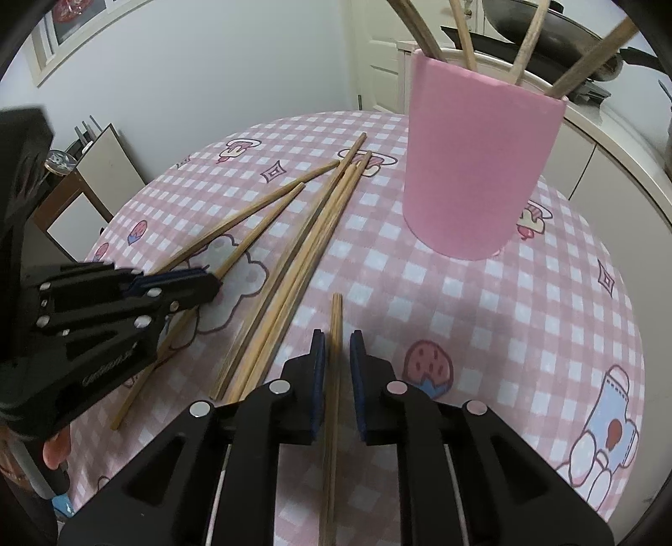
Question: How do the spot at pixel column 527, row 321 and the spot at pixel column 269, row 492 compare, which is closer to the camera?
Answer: the spot at pixel column 269, row 492

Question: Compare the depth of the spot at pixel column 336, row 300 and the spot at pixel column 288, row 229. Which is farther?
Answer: the spot at pixel column 288, row 229

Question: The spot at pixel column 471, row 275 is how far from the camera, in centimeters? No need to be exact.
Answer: 14 centimeters

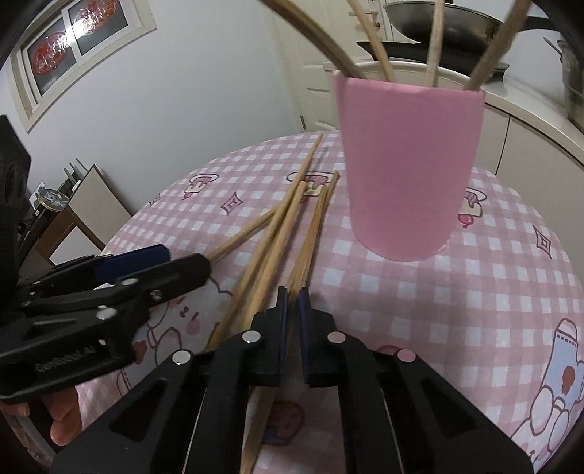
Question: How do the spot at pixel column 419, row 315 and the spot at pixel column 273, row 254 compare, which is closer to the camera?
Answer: the spot at pixel column 419, row 315

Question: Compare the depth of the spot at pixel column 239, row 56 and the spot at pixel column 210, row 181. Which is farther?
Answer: the spot at pixel column 239, row 56

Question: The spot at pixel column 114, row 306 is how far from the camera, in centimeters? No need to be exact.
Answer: 6 centimeters

